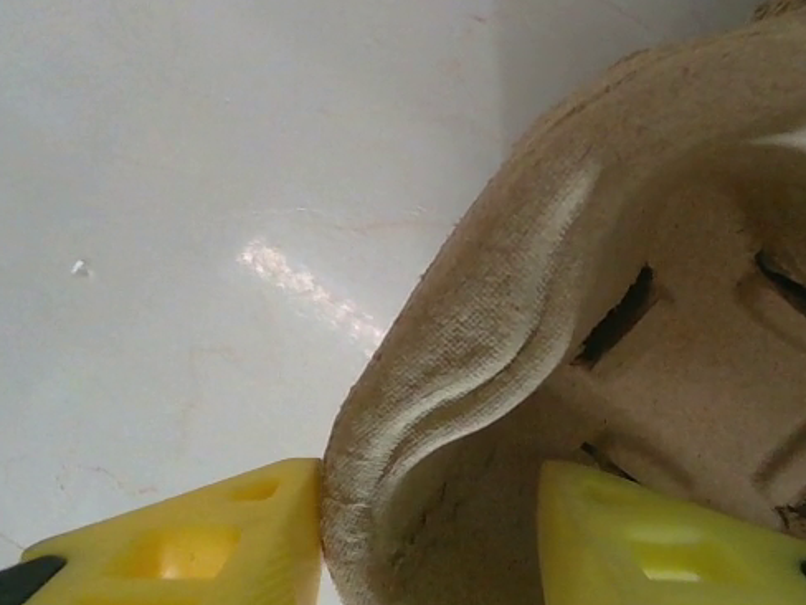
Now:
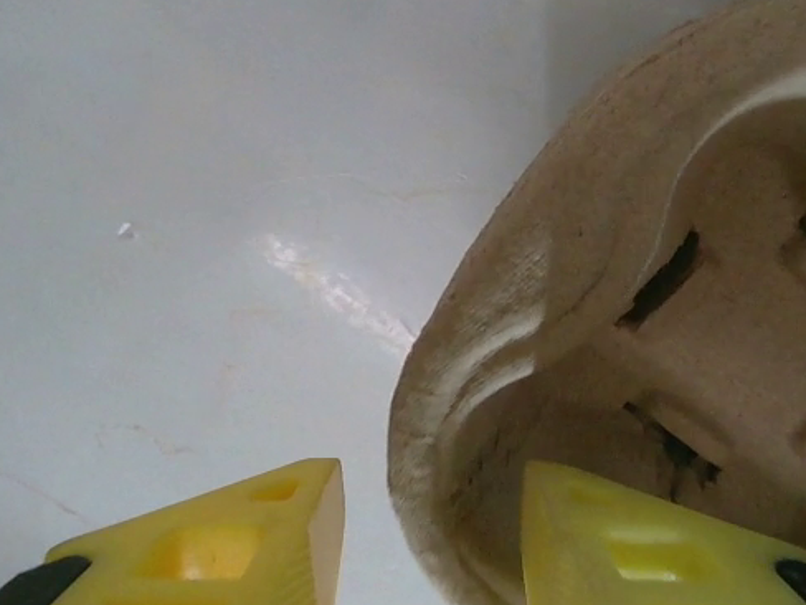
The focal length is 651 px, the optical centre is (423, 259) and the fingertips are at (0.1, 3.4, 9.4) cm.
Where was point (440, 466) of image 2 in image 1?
[375, 531]
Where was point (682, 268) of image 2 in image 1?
[638, 305]
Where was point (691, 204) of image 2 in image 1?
[642, 240]
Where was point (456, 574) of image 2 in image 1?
out of view
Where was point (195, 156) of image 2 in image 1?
[147, 192]
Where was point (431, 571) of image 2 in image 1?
out of view
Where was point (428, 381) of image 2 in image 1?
[357, 444]
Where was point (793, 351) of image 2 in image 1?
[753, 389]
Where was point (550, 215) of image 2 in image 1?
[476, 274]
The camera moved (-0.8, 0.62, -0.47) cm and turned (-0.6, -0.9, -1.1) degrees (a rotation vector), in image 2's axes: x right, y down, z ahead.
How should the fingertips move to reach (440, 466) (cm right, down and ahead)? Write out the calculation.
Match in image 1: (375, 531)
Lens distortion: small
Without the rotation = (375, 531) rotated by (0.6, 0.9, 1.1) degrees = (380, 522)
Parallax in x = 380 - 440 = -60 px
Pixels from centre = 380 - 423 = -43 px
Depth = (focal length * move right - pixels from centre * move ahead) / parallax = (651 * (-0.8) - (-43) * (-0.47)) / (-60) = (-520.8 - 20.21) / (-60) = -541.01 / (-60) = 9.0 cm
Right of the camera = (x - centre x) * depth / focal length = (440 - 423) * 9.0 / 651 = 0.2 cm
Down from the camera = (y - centre y) * depth / focal length = (466 - 259) * 9.0 / 651 = 2.9 cm
Offset = (right, down, depth) - fingertips = (0.2, 2.9, 9.0) - (0.1, 3.4, 9.4) = (0.1, -0.5, -0.4) cm
Between the fingers? yes
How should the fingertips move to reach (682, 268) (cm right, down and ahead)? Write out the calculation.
Match in image 1: (638, 305)
Lens distortion: small
Without the rotation = (638, 305) rotated by (0.6, 0.9, 1.1) degrees = (648, 303)
Parallax in y = 303 - 268 = 35 px
Pixels from centre = 303 - 259 = 44 px
Depth = (focal length * move down - pixels from centre * move ahead) / parallax = (651 * 0.62 - 44 * (-0.47)) / 35 = (403.62 - (-20.68)) / 35 = 424.3 / 35 = 12.1 cm
Right of the camera = (x - centre x) * depth / focal length = (682 - 423) * 12.1 / 651 = 4.8 cm
Down from the camera = (y - centre y) * depth / focal length = (268 - 259) * 12.1 / 651 = 0.2 cm
Offset = (right, down, depth) - fingertips = (4.8, 0.2, 12.1) - (0.1, 3.4, 9.4) = (4.7, -3.2, 2.7) cm
Between the fingers? no
